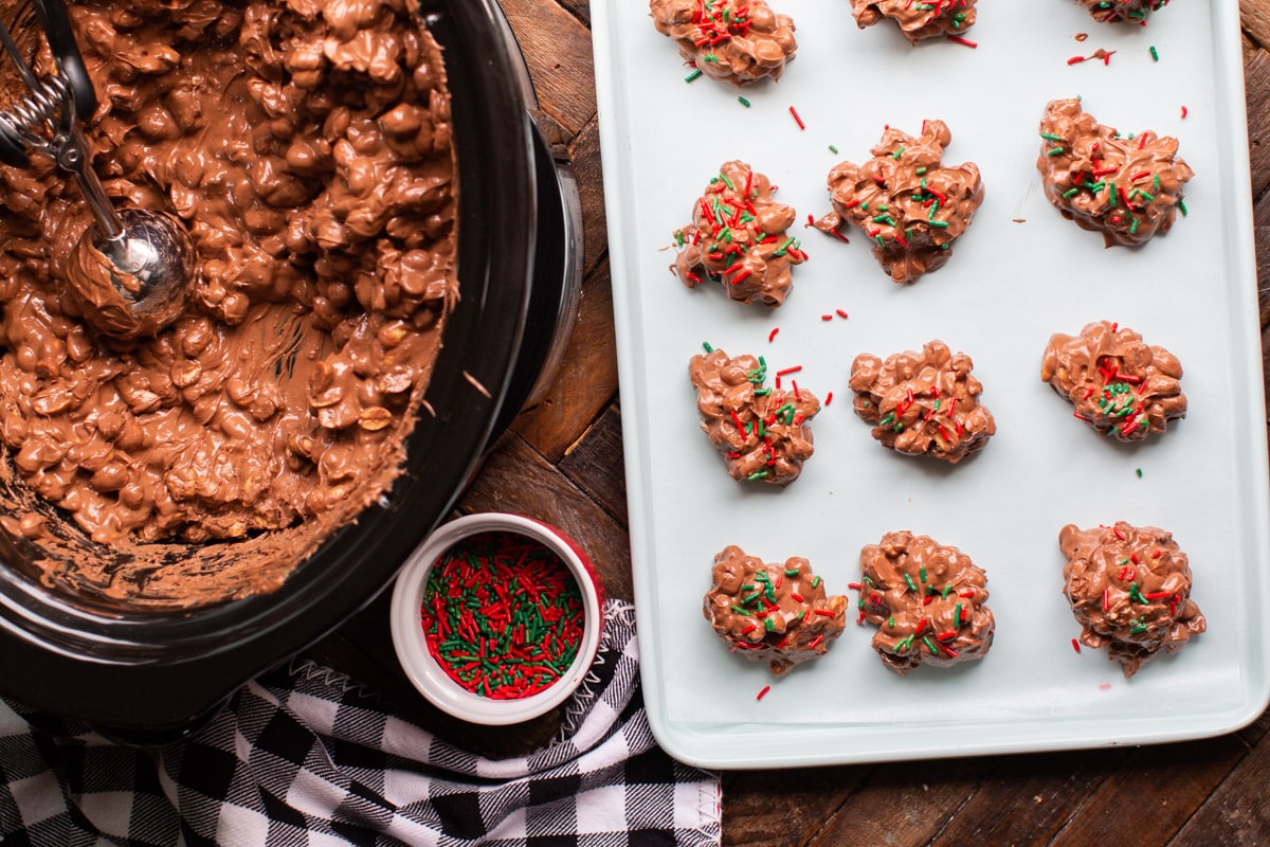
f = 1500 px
> Let's figure out how wide the cluster with sprinkles seen at column 906, row 201 is.
1. 0.056 m
2. 0.039 m
3. 0.027 m
1
> Does the small white ramekin seen at column 433, row 669 stretch wider than 0.06 m?
1. Yes
2. No
1
> How far from the cluster with sprinkles seen at column 906, row 201 is the small white ramekin seen at column 433, row 669?
1. 0.502 m
2. 0.228 m
2
